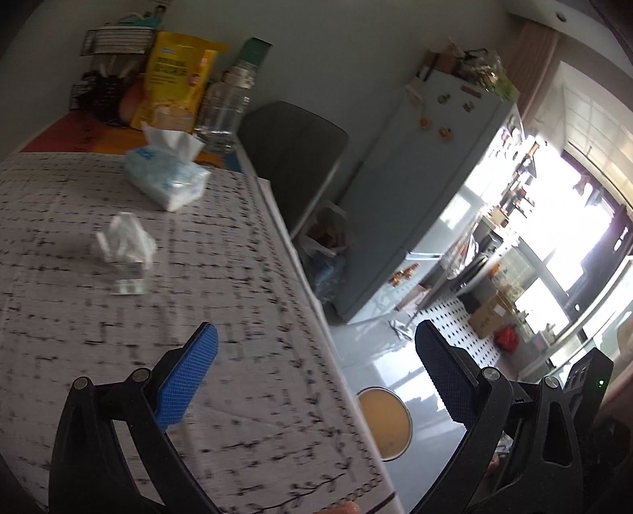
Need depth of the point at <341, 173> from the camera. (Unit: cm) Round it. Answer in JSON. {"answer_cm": 127}
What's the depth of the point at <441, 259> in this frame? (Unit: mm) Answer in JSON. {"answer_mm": 1496}
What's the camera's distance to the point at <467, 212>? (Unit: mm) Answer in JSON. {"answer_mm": 1085}
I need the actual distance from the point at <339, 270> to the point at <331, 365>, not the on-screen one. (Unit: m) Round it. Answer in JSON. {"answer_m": 0.96}
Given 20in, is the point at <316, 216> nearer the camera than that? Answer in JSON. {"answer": false}
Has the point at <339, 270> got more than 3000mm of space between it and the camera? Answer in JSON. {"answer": false}
